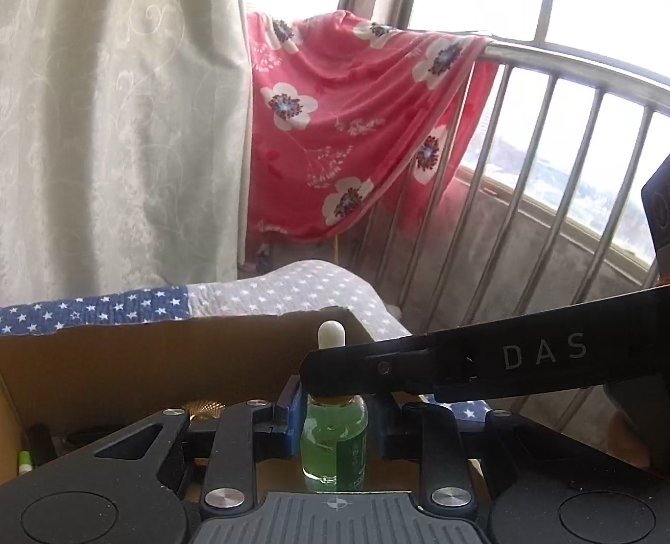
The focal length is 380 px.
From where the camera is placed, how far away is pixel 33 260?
62.8 centimetres

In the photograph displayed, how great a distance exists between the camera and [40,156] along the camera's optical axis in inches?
23.28

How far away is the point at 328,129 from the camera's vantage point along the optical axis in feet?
4.116

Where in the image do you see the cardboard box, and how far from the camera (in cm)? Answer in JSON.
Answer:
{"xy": [143, 364], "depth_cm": 24.6}

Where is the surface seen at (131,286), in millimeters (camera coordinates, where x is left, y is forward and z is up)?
(568, 964, -32)

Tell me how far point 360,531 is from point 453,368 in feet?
0.166

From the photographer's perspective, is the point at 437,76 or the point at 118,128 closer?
the point at 118,128

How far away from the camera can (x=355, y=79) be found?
1.262 metres

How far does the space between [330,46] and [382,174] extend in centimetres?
61.5

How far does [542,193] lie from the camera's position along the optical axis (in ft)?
2.947

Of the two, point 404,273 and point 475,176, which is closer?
point 475,176

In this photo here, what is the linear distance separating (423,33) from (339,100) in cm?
38.6

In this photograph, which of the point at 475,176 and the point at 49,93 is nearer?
the point at 49,93

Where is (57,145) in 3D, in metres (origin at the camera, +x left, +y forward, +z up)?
(0.575, 0.614, 0.276)

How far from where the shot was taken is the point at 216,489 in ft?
0.200

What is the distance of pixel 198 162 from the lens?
0.968m

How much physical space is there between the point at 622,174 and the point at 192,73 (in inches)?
42.57

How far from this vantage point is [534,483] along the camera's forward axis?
5.8cm
